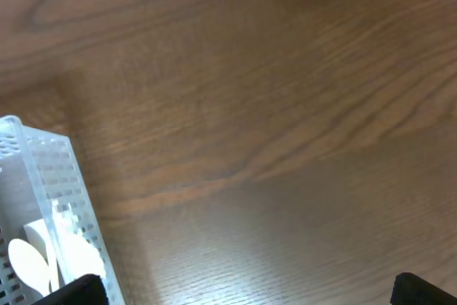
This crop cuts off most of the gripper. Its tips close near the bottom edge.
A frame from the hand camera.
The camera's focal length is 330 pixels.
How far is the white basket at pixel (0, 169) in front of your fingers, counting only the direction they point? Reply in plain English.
The gripper's remaining advance to be level with the white basket at pixel (0, 169) is 271mm.

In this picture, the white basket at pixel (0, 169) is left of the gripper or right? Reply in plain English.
With the gripper as reference, the white basket at pixel (0, 169) sits to the left.

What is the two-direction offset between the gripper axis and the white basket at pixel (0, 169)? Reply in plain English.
The sideways and vertical offset from the gripper's axis to the white basket at pixel (0, 169) is 279mm to the left and 74mm down.

